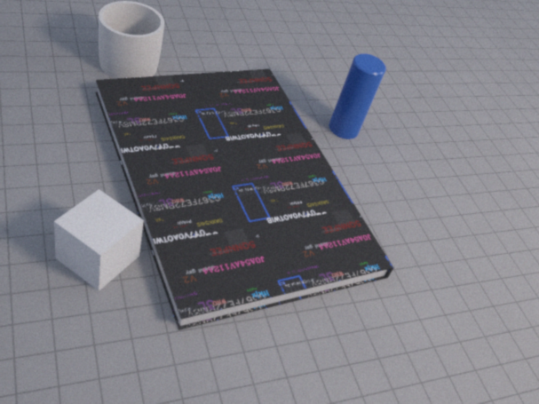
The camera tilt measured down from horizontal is 46°.
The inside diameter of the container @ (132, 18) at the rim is 4 centimetres.
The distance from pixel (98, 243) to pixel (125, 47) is 18 centimetres.
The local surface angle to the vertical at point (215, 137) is 90°.
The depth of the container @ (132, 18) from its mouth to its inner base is 4 centimetres.
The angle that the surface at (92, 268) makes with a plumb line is 0°.
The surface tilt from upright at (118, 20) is 1°.
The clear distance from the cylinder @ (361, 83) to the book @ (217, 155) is 3 centimetres.
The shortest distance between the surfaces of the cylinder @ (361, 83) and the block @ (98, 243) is 20 centimetres.
